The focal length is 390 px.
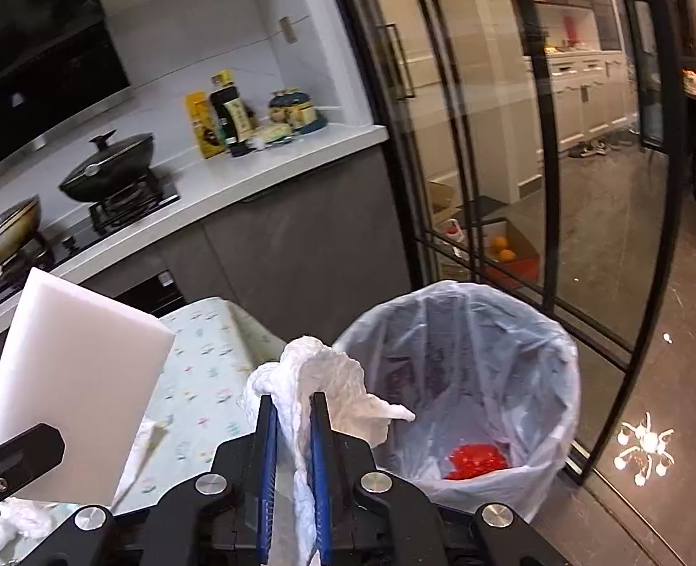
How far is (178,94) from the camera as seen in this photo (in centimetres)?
119.8

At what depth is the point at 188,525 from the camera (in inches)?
2.19

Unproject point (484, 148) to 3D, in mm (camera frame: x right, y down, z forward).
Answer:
(300, -291, 780)

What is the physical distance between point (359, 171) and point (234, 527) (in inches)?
40.21

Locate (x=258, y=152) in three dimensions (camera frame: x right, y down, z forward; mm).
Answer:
(-260, -397, 1113)

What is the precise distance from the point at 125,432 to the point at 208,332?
37.0cm

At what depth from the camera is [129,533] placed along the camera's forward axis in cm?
5.6

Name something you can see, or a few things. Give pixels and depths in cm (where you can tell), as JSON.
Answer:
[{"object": "trash bin", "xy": [475, 342], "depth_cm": 45.8}, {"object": "crumpled white paper towel", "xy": [323, 386]}, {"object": "red bag", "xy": [475, 459], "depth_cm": 50.0}]

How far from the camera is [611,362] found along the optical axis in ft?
2.17

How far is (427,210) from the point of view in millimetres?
1167

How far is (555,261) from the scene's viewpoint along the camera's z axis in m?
0.74

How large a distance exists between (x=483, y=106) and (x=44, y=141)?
4.389 ft

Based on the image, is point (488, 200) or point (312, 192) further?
point (312, 192)

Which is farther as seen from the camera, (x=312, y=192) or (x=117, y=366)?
(x=312, y=192)

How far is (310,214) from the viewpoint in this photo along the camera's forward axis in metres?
1.01

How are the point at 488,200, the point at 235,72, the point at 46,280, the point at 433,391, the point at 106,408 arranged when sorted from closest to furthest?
the point at 46,280, the point at 106,408, the point at 433,391, the point at 488,200, the point at 235,72

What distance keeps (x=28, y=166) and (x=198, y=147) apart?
2.142 ft

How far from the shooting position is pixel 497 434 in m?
0.51
